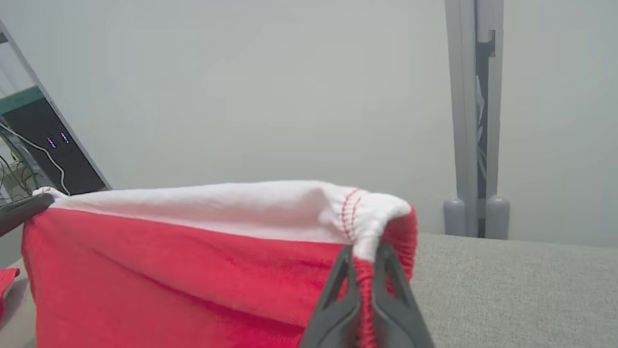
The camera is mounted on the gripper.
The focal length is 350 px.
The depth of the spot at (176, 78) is 30.0 inches.
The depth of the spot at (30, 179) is 72.2 inches.
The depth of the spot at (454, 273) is 11.3 inches.
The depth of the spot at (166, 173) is 37.3 inches.
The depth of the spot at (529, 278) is 10.2 inches.
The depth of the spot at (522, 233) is 22.6 inches.
